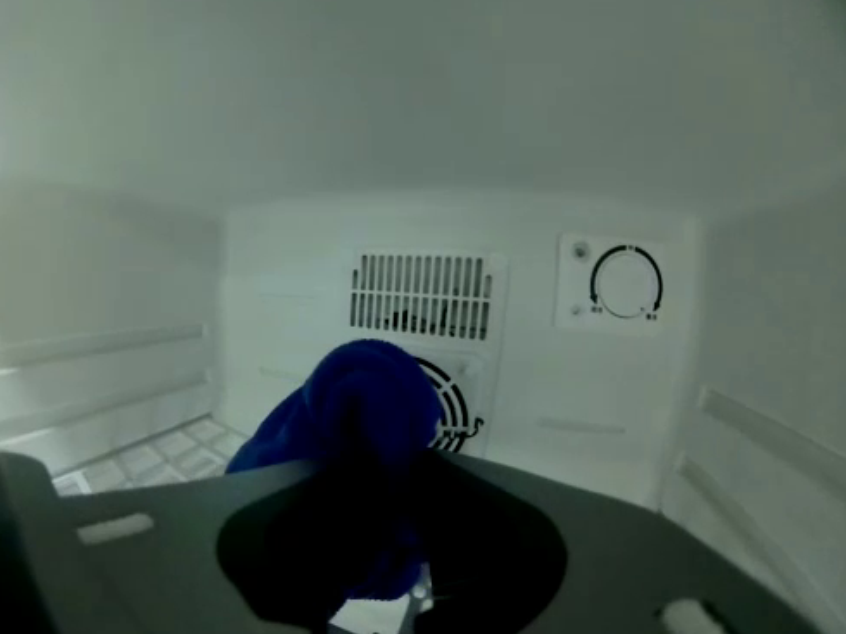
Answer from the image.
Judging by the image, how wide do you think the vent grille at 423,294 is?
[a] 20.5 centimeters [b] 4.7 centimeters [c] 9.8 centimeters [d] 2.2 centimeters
b
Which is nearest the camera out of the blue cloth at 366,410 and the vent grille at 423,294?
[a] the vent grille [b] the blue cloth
b
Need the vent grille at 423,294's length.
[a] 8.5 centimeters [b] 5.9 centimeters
a
